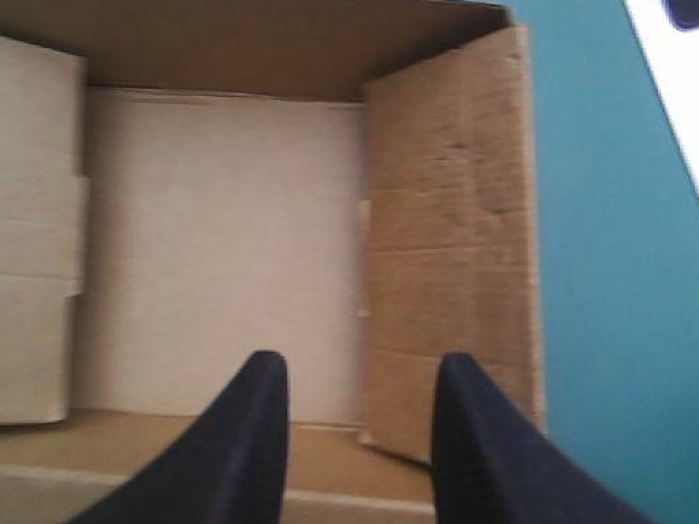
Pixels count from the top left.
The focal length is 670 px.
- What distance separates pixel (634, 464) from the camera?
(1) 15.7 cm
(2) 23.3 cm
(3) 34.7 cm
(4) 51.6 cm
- 3
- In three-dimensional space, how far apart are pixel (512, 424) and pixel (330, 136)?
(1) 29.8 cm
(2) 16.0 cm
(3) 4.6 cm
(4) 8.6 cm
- 1
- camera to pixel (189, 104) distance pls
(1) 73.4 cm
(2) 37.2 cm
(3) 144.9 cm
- 2
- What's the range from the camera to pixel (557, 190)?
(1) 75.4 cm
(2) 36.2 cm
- 2
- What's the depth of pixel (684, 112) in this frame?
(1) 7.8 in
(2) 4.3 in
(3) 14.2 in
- 3
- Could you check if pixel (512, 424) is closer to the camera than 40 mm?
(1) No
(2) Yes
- 1
